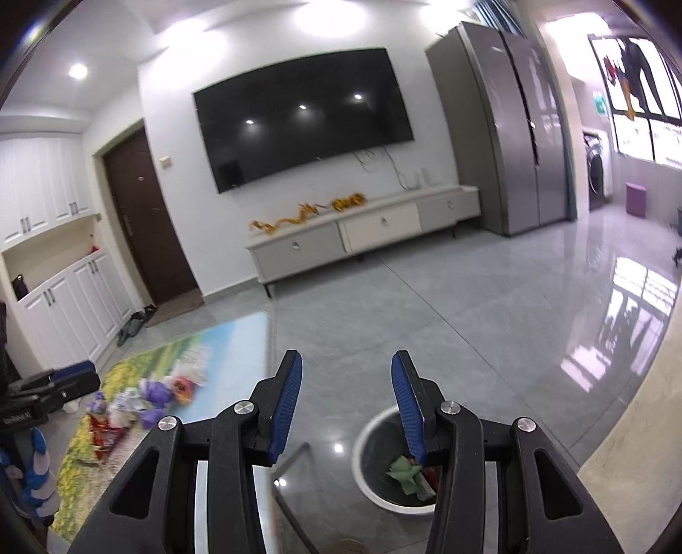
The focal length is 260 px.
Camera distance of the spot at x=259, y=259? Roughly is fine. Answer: 171 centimetres.
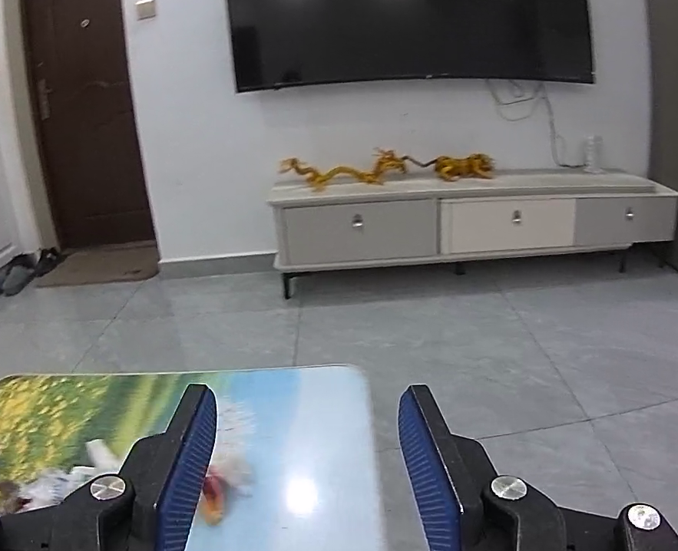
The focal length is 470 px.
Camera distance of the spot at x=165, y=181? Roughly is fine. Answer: 201 centimetres.
